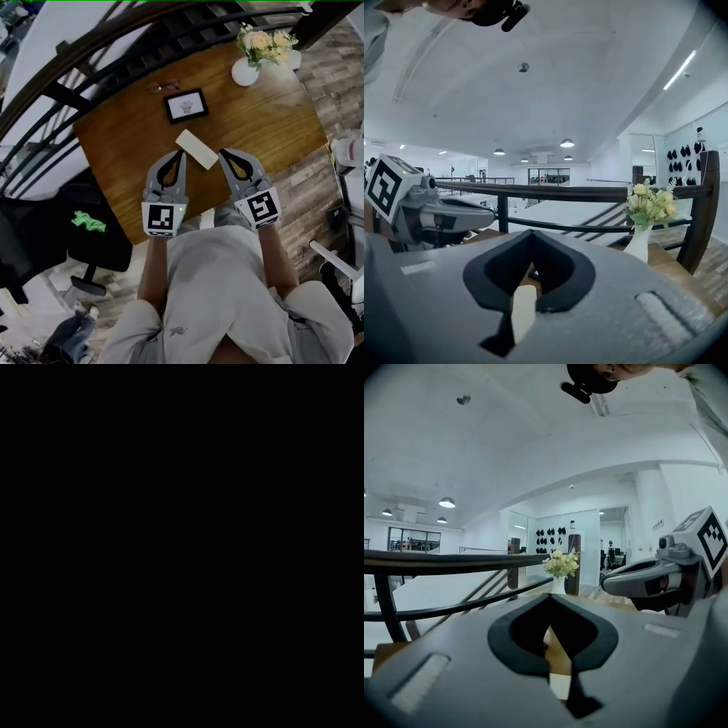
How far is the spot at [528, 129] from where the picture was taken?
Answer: 13.3 feet
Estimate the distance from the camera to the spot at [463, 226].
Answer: 0.4 feet
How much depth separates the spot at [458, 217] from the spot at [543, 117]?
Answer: 10.8 feet
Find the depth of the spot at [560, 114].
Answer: 10.9 feet
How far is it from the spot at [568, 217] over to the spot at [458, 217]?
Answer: 6.8 feet
